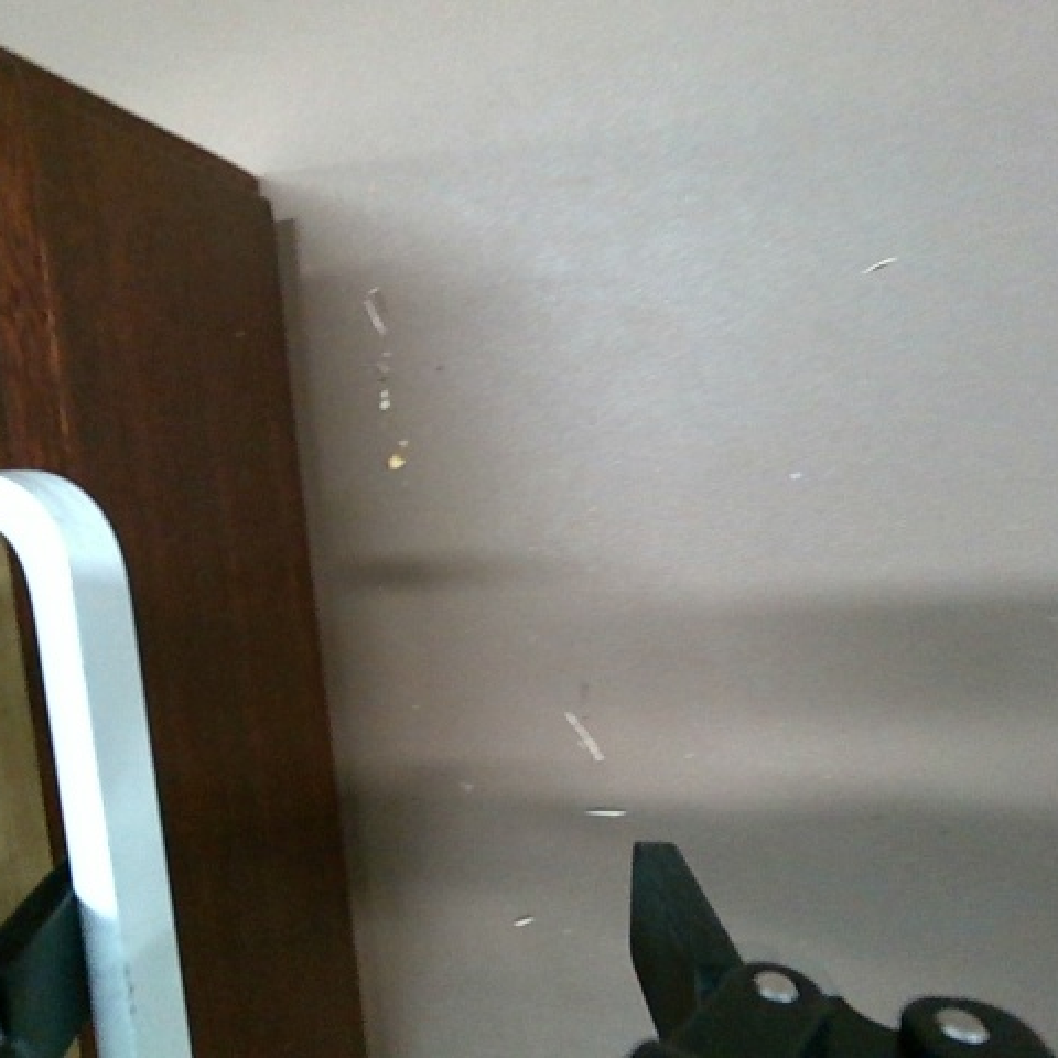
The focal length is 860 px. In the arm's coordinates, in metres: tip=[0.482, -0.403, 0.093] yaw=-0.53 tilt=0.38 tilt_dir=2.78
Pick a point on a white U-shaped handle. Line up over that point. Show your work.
White U-shaped handle: pixel (56, 527)
Spot straight below the gripper: (526, 693)
Gap right in the image ≈ -0.031 m
Gap up in the image ≈ 0.070 m
Image right, in the arm's axes = (cos(yaw), sin(yaw)) = (cos(-0.53), sin(-0.53)) = (0.863, -0.506)
Image up, in the arm's axes = (-sin(yaw), cos(yaw)) = (0.506, 0.863)
Move = gap right · image right + gap up · image up = -0.031 · (0.863, -0.506) + 0.070 · (0.506, 0.863) = (0.009, 0.076) m
New position = tip + move = (0.482, -0.403) + (0.009, 0.076) = (0.491, -0.327) m
Length of the move = √(0.009² + 0.076²) = 0.077 m
Already lined up (within 0.02 m)? 0.077 ≥ 0.02, so no
